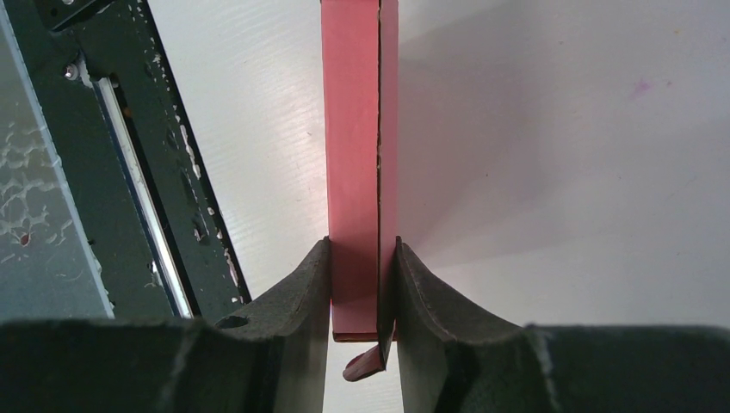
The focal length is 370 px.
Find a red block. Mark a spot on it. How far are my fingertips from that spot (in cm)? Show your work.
Where the fingertips would meet: pixel (364, 248), depth ≈ 14.9 cm
Red block: pixel (358, 21), depth ≈ 12.4 cm
Forward = object depth − fingertip depth = 12.4 − 14.9 = -2.5 cm
Right of the fingertips ≈ -0.2 cm
Down from the fingertips ≈ -7.9 cm
Distance = √(forward² + right² + down²) = √((-2.5)² + (-0.2)² + (-7.9)²) = 8.3 cm
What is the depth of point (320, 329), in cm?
9.3
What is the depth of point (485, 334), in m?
0.066
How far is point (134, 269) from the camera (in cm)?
28.0
